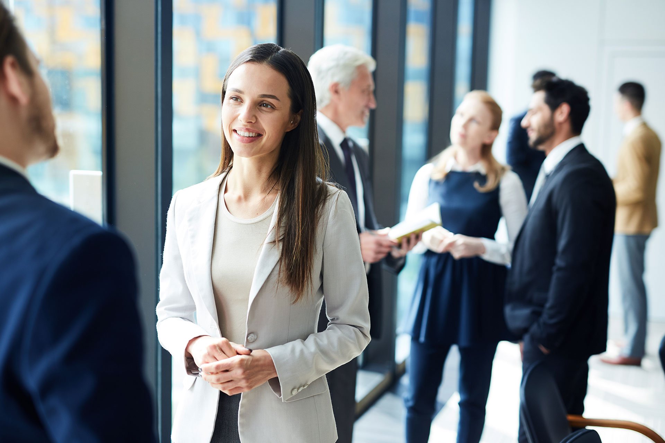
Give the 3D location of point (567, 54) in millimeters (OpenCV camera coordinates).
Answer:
(2623, -1859, 6684)

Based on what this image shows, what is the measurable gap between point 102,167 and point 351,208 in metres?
0.75

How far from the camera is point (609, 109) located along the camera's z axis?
21.6 feet

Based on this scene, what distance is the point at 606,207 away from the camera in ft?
7.91

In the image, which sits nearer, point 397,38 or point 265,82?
point 265,82

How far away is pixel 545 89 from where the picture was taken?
2.80m

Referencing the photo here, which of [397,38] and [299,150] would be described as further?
[397,38]

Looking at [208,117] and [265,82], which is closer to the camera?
[265,82]

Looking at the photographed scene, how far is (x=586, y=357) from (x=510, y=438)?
1316mm

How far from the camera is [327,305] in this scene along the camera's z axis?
155 cm

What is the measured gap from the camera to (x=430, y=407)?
2883 mm

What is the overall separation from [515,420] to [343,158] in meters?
2.47

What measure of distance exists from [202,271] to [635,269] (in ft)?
16.1

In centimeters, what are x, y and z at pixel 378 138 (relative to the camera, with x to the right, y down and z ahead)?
(32, -58, 419)

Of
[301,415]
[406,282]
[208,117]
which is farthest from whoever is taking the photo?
[406,282]

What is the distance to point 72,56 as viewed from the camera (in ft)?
5.31

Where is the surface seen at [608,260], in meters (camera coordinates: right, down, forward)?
(1.15, 0.16, 2.49)

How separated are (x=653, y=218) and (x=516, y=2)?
2961 millimetres

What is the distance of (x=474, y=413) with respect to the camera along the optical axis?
290cm

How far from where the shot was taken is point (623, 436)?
3662 mm

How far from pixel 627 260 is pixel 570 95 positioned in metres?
3.19

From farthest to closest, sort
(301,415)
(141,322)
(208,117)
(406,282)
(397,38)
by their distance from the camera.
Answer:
(406,282) > (397,38) > (208,117) > (301,415) > (141,322)

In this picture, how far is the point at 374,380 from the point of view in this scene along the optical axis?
428 cm
